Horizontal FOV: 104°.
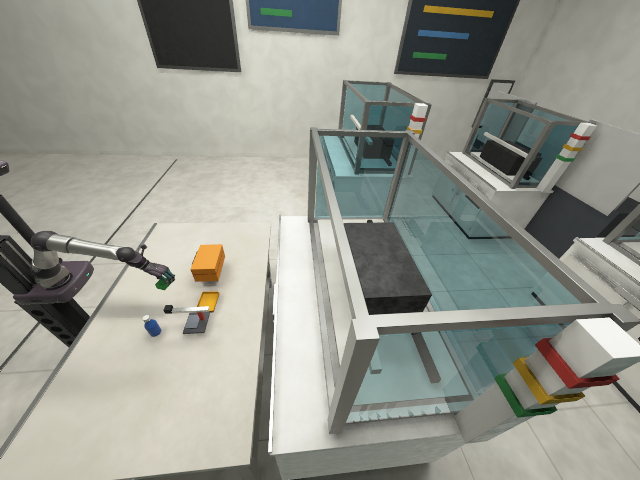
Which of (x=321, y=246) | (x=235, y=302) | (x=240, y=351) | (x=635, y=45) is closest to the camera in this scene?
(x=240, y=351)

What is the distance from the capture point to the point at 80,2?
3746 mm

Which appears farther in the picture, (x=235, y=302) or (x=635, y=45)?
(x=635, y=45)

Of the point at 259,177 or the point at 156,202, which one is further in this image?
the point at 259,177

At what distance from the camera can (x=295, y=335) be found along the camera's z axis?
1.409m

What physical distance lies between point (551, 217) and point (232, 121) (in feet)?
17.829

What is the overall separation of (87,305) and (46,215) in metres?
2.113

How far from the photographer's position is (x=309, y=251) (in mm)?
1946

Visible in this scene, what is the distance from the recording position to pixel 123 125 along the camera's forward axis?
4.848m

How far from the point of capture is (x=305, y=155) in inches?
219.39

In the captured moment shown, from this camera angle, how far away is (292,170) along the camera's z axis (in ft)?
16.646

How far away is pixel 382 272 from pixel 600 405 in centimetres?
234.0

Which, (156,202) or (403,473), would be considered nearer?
(403,473)

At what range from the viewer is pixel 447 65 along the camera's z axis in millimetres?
4681

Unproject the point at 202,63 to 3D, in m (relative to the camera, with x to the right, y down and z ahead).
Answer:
(-2.018, -3.031, 4.312)

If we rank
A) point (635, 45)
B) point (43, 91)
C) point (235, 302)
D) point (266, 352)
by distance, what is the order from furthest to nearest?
point (43, 91) > point (635, 45) > point (266, 352) > point (235, 302)

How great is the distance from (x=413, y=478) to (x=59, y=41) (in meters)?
7.104

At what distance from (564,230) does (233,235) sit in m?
3.840

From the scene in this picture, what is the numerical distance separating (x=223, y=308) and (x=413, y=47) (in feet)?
17.405

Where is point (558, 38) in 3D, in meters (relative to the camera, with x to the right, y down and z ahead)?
(4.093, -3.458, 4.309)

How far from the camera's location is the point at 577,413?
198.6 centimetres

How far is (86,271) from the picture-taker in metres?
1.575

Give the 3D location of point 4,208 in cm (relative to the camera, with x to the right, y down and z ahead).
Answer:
(-163.8, -16.4, 130.4)
